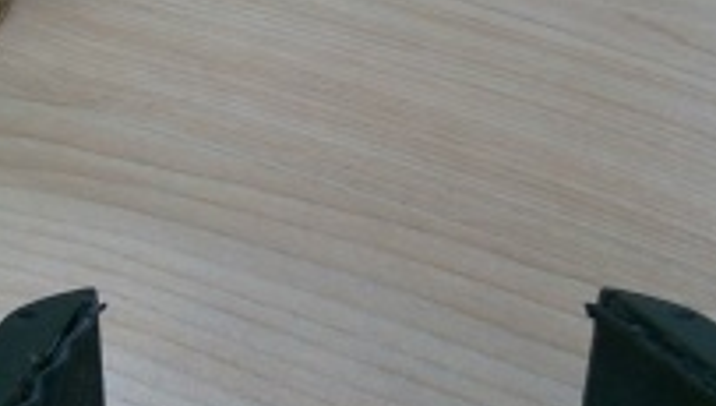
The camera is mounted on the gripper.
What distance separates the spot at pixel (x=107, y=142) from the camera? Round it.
About 0.20 m.

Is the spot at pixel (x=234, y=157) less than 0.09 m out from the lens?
No.

